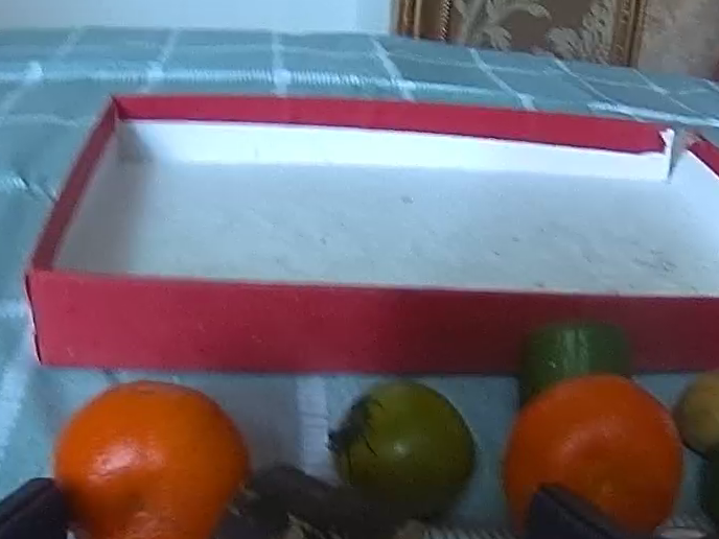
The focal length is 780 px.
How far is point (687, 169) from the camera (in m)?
0.399
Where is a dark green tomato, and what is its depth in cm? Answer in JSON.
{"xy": [412, 446], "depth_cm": 17.6}
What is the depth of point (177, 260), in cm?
29.3
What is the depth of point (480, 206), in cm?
35.8
